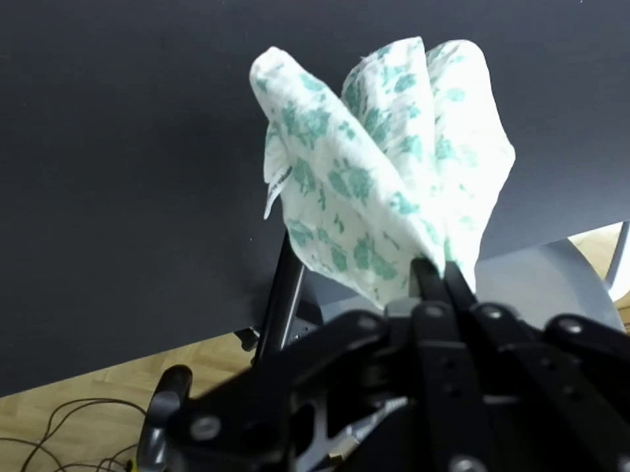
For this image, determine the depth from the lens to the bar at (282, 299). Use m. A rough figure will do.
0.32 meters.

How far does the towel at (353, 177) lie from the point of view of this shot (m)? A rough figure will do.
0.17 meters.

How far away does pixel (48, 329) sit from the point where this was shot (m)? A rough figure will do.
0.56 meters.

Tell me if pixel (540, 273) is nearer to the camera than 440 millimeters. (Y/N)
N.

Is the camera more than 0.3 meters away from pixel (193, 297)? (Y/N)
Y.

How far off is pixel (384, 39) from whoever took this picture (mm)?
414 millimeters.

